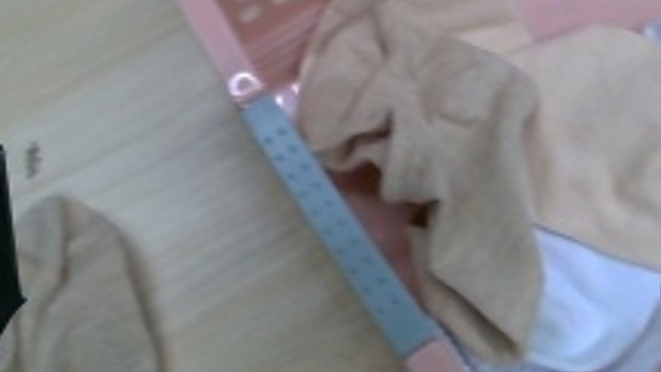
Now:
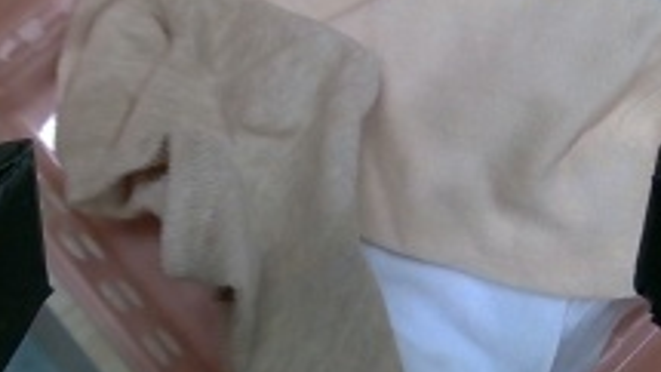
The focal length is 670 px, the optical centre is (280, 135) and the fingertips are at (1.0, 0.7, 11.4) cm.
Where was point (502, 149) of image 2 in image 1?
[624, 156]
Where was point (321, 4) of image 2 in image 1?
[494, 45]
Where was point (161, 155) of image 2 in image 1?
[385, 122]
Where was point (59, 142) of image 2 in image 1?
[302, 113]
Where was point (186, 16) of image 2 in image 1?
[399, 41]
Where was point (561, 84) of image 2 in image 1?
out of view
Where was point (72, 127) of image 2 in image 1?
[313, 104]
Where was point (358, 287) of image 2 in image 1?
[517, 219]
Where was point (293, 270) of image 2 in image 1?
[471, 206]
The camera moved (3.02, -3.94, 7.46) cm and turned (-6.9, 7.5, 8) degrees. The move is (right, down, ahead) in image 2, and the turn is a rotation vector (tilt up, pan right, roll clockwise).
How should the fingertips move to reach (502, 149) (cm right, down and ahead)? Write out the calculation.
Match in image 1: (624, 156)
Lens distortion: small
Corrected for the turn = (624, 156) rotated by (6.9, -7.5, -8) degrees = (516, 36)
Disparity in y = 36 - 149 = -113 px
Pixels from centre = 36 - 135 = -99 px
Depth = (focal length * move down - pixels from centre * move ahead) / disparity = (670 * (-3.94) - (-99) * 7.46) / (-113) = (-2639.8 - (-738.54)) / (-113) = -1901.26 / (-113) = 16.8 cm
Right of the camera = (x - centre x) * depth / focal length = (502 - 280) * 16.8 / 670 = 5.6 cm
Down from the camera = (y - centre y) * depth / focal length = (149 - 135) * 16.8 / 670 = 0.4 cm
Offset = (right, down, depth) - fingertips = (5.6, 0.4, 16.8) - (1.0, 0.7, 11.4) = (4.6, -0.3, 5.4) cm
Would closing now pinch that exact spot? no
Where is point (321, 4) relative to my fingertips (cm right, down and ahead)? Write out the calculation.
Match in image 1: (494, 45)
Lens distortion: small
Corrected for the turn = (494, 45) rotated by (6.9, -7.5, -8) degrees = (385, -58)
Disparity in x = 385 - 321 = 64 px
Pixels from centre = 385 - 280 = 105 px
Depth = (focal length * move right - pixels from centre * move ahead) / disparity = (670 * 3.02 - 105 * 7.46) / 64 = (2023.4 - 783.3) / 64 = 1240.1 / 64 = 19.4 cm
Right of the camera = (x - centre x) * depth / focal length = (321 - 280) * 19.4 / 670 = 1.2 cm
Down from the camera = (y - centre y) * depth / focal length = (4 - 135) * 19.4 / 670 = -3.8 cm
Offset = (right, down, depth) - fingertips = (1.2, -3.8, 19.4) - (1.0, 0.7, 11.4) = (0.2, -4.5, 8.0) cm
Would closing now pinch that exact spot? no
